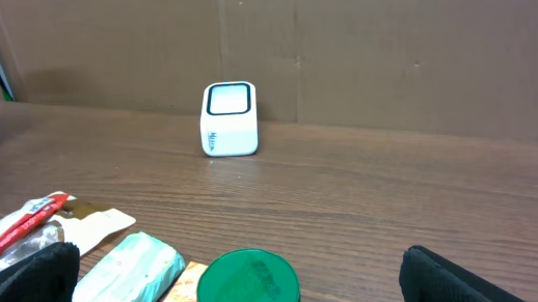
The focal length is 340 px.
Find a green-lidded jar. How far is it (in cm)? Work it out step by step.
Position in the image: (249, 280)
Endpoints: (197, 286), (299, 286)
Size in pixels = 299 - 197 = 102 px
True size ≈ 6.4 cm
Depth = focal length * true size / size in pixels = 340 * 6.4 / 102 = 21.3 cm
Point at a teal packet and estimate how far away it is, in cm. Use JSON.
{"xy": [123, 285], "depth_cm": 29.1}
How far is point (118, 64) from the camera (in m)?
0.766
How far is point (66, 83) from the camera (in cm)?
86.0
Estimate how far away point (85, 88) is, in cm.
84.2
